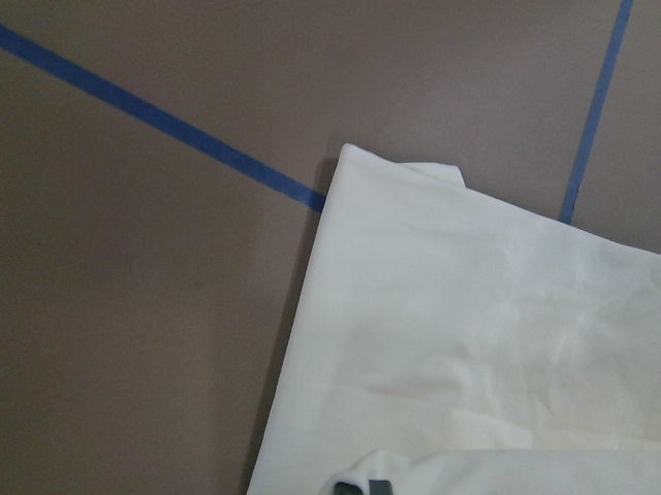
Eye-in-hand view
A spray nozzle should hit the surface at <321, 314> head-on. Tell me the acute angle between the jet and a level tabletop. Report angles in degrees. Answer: 86 degrees
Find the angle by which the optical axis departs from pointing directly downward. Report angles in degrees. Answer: 19 degrees
